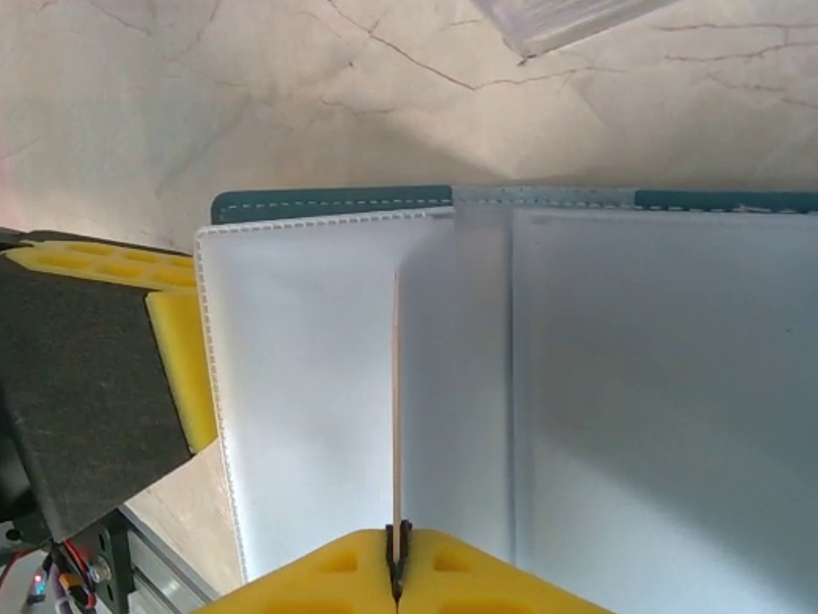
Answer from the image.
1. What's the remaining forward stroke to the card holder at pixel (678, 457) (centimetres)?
about 1.7 cm
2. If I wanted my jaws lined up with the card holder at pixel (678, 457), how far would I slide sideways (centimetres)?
4.8 cm to the right
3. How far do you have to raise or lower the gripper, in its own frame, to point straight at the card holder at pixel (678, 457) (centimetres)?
0.7 cm up
